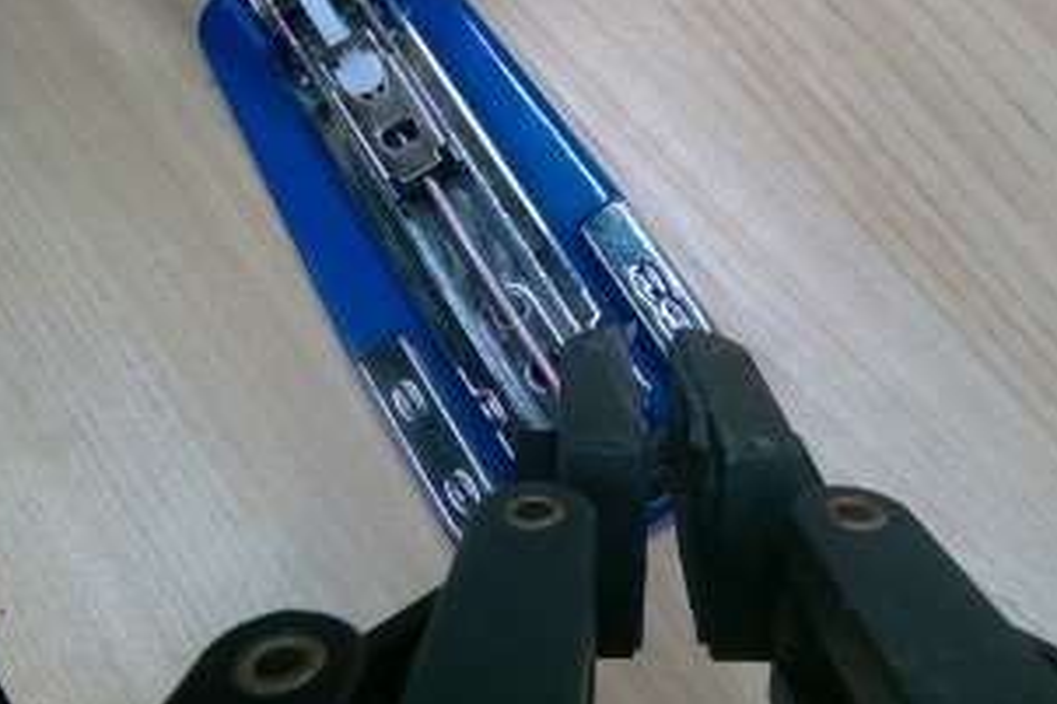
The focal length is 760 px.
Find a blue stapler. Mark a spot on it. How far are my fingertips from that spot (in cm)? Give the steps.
Where the fingertips would meet: pixel (646, 401), depth ≈ 11.2 cm
Blue stapler: pixel (477, 246), depth ≈ 14.0 cm
Ahead = object depth − fingertip depth = 14.0 − 11.2 = 2.8 cm
Right of the fingertips ≈ -2.9 cm
Down from the fingertips ≈ -2.7 cm
Straight-line distance = √(ahead² + right² + down²) = √(2.8² + (-2.9)² + (-2.7)²) = 4.9 cm
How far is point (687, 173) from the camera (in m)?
0.147
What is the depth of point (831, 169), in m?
0.145
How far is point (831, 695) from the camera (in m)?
0.063
